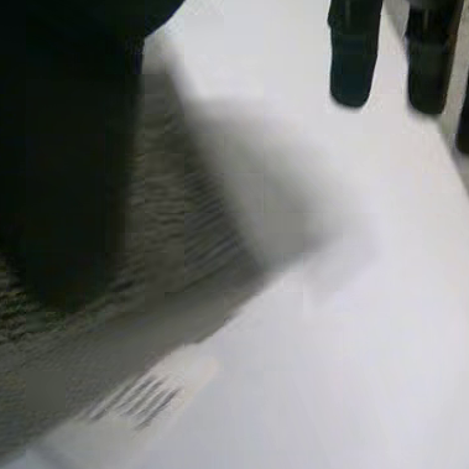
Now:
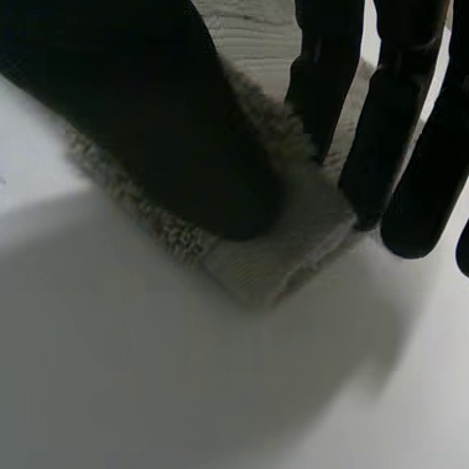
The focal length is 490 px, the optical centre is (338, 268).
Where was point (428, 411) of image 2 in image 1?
out of view
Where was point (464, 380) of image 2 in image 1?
out of view
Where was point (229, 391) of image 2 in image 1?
out of view
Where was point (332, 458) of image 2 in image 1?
out of view
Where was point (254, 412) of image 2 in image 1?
out of view
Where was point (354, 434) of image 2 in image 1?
out of view
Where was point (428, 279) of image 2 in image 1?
out of view
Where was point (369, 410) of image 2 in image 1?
out of view
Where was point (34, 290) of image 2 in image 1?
out of view
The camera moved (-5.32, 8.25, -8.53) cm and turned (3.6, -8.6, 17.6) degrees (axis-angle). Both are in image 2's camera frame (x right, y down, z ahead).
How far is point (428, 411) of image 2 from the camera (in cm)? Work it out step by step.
In image 1: out of view, so can't triangulate
Estimated depth: about 15.9 cm
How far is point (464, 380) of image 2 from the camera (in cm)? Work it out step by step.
In image 1: out of view, so can't triangulate
Estimated depth: about 18.0 cm
